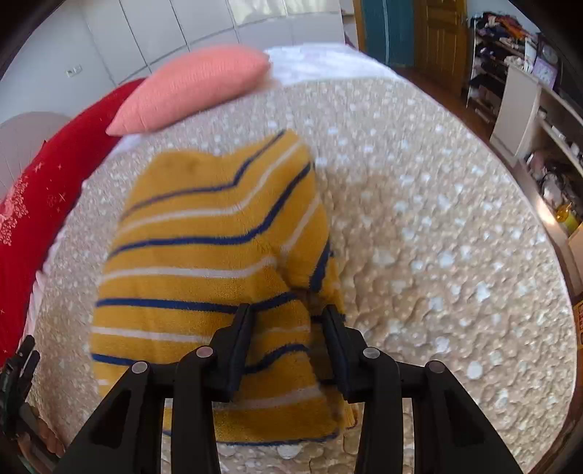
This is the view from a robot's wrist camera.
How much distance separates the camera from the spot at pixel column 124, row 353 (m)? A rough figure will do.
Roughly 0.10 m from the viewpoint.
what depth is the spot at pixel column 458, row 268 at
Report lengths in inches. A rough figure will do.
6 in, roughly.
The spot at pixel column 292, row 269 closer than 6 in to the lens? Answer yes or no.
yes
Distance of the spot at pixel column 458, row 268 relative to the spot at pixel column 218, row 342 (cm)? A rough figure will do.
The distance is about 18 cm.
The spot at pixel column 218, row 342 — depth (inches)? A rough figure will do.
It's roughly 3 in from the lens.
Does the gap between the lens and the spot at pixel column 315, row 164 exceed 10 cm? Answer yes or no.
yes
